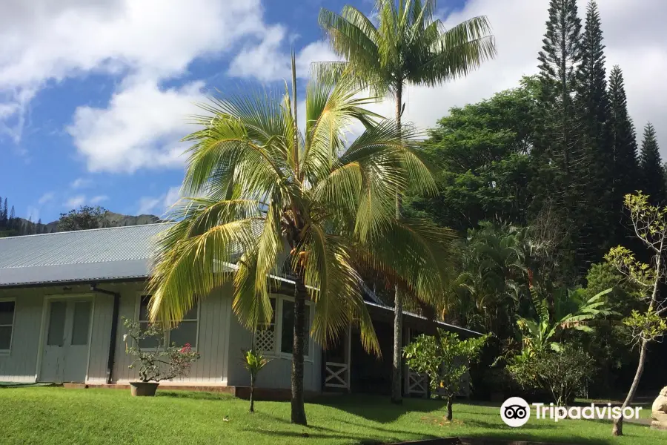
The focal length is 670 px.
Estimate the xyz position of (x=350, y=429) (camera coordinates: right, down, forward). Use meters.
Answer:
(0.30, 3.57, 11.49)

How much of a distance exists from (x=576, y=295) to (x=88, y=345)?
1868 cm

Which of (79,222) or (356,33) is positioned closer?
(356,33)

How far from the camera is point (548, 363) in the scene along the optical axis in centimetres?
1557

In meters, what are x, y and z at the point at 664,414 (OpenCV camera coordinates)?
(6.87, 3.99, 13.86)

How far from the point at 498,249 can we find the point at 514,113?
17.0 meters

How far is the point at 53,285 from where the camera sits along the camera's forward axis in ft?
52.0

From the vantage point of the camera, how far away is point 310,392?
1619 cm

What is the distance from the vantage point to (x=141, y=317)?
16.0 m

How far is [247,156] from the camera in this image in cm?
1085

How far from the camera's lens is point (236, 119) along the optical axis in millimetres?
11141

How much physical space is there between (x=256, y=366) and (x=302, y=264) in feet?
8.06

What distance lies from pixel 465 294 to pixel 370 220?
17981mm

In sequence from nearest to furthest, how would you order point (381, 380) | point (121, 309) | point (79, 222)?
point (121, 309)
point (381, 380)
point (79, 222)

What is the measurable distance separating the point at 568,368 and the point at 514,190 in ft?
85.2

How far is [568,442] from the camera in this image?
11172 mm

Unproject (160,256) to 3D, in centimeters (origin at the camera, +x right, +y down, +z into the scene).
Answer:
(-301, 60, 1159)

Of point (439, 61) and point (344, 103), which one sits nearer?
point (344, 103)

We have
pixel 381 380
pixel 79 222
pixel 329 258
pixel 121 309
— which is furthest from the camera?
pixel 79 222

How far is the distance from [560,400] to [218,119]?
415 inches

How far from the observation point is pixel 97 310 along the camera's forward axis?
54.2 feet

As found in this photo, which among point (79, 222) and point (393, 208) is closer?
point (393, 208)

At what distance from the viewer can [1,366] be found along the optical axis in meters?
17.4
